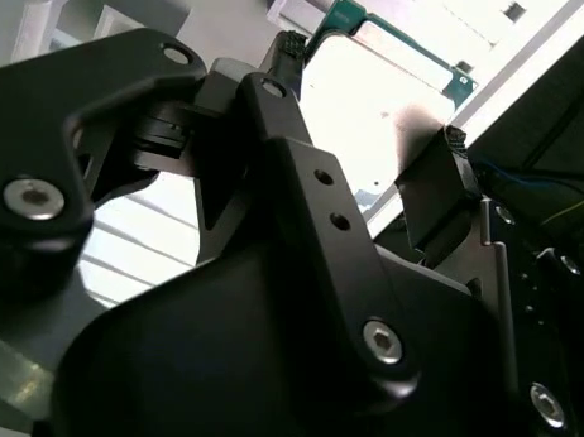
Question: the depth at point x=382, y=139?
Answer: 150 millimetres

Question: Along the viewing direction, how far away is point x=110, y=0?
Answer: 261 millimetres

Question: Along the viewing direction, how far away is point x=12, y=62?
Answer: 139 millimetres

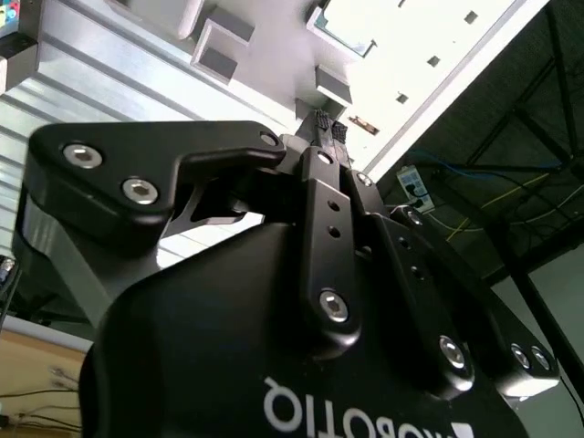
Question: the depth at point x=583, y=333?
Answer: 1076 millimetres

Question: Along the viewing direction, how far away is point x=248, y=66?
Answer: 311 millimetres

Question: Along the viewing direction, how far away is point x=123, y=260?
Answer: 75 millimetres

